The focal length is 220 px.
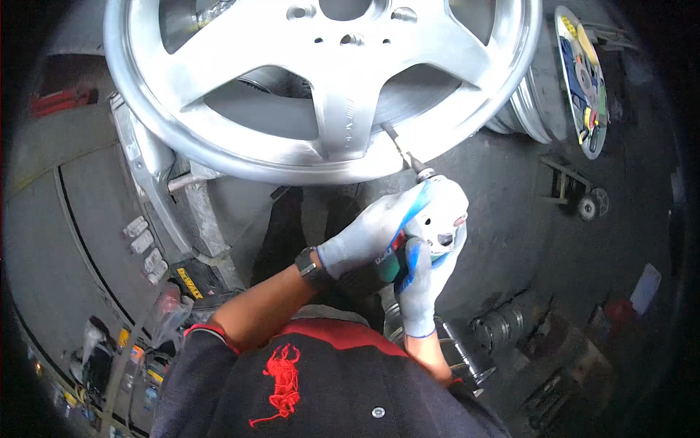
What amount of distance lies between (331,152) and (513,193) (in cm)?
161.4

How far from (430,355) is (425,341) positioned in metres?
0.034

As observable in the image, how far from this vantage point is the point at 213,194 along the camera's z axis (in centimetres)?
106.2

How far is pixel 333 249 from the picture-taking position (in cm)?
26.9

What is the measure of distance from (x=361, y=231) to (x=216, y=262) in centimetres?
40.8

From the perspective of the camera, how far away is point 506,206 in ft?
4.359

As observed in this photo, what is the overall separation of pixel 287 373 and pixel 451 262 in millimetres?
241

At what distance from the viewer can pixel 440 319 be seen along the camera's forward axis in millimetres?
1458

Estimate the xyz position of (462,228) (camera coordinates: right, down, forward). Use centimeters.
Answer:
(15.5, 0.6, 26.6)

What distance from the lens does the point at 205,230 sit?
3.678 ft

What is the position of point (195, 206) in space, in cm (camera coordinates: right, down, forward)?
(-84.1, -9.5, 105.4)

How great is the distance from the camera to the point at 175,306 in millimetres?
861

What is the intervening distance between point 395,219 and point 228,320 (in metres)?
0.252

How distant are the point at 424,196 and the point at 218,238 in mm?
1239

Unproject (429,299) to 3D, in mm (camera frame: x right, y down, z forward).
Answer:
(115, 102, 277)

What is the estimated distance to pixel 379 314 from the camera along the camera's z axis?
0.513 m

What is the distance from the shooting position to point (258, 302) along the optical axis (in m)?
0.260

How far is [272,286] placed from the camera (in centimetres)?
26.8
